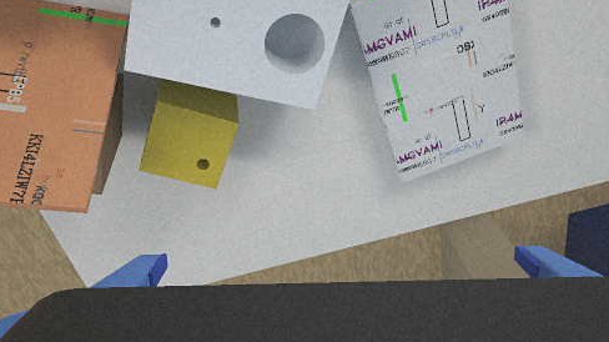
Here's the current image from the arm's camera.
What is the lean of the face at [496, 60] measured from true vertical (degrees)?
90
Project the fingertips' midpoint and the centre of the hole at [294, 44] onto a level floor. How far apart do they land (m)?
0.012
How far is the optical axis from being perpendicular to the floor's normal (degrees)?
59
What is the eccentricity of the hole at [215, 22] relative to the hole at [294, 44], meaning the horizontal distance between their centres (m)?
0.054
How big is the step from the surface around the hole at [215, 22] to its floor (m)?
0.007
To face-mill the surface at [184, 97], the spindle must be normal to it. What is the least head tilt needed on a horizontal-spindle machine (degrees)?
0
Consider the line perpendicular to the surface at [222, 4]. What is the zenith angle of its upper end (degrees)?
0
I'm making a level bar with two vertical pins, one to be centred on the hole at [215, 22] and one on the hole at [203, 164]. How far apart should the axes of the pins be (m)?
0.113
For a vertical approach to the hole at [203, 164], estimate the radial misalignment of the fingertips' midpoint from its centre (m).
0.112
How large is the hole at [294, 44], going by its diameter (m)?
0.041
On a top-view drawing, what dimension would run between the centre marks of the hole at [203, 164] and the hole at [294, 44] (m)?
0.119
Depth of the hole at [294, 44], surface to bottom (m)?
0.033
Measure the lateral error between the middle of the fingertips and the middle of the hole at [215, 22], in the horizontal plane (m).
0.042
